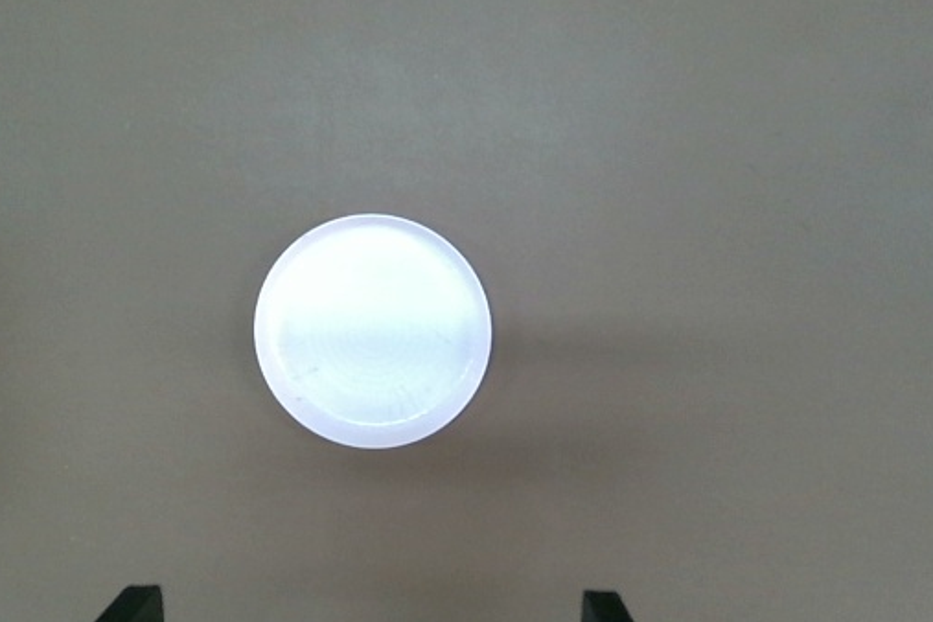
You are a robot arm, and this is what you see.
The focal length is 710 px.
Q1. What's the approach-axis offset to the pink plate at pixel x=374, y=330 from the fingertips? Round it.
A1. 41 cm

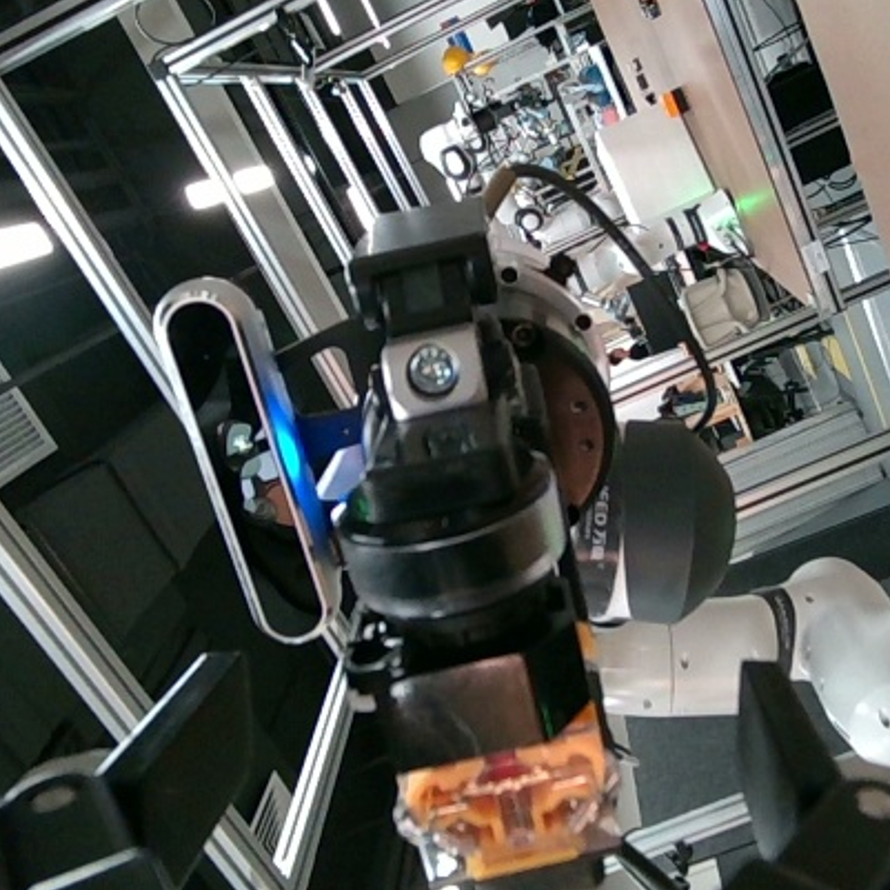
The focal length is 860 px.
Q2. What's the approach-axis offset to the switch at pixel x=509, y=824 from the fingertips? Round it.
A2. 6 cm

